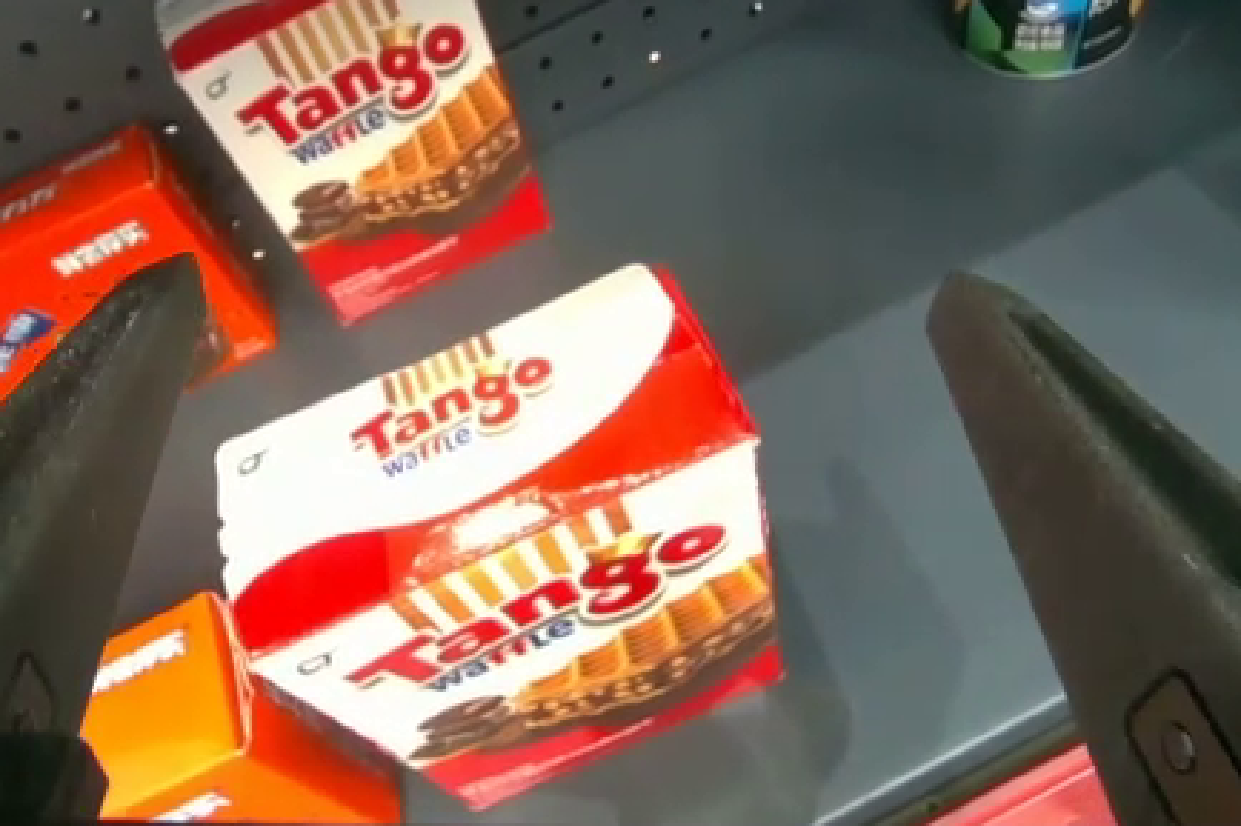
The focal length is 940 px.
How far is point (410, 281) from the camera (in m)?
0.391
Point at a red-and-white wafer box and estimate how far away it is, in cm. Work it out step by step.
Location: (496, 513)
Endpoints: (255, 669), (752, 451)
Size in pixels = sqrt((752 - 255)^2 + (669 - 451)^2) = 543 px
Actual size: about 9.5 cm
Depth = focal length * actual size / size in pixels = 940 * 9.5 / 543 = 16.4 cm
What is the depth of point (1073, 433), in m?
0.095
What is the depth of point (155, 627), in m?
0.212
